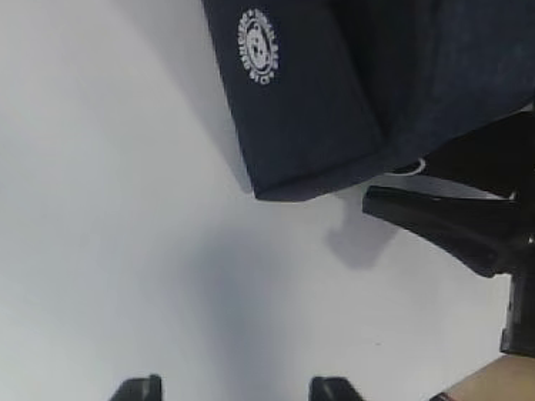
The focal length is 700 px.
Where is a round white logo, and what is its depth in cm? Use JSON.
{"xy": [257, 39], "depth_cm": 32.6}
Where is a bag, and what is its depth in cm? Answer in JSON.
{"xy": [374, 42], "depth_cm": 25.4}
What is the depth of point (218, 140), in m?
0.381
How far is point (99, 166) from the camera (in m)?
0.367
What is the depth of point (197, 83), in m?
0.381
